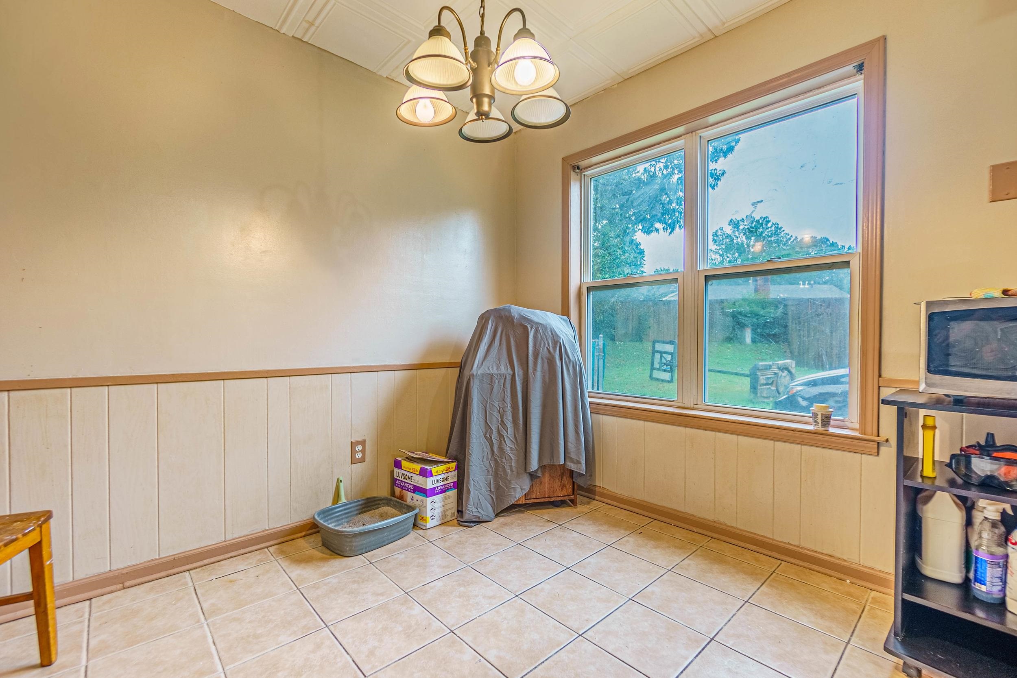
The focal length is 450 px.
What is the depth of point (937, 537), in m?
1.511
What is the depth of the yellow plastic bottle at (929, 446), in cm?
151.1
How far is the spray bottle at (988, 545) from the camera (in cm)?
140.9
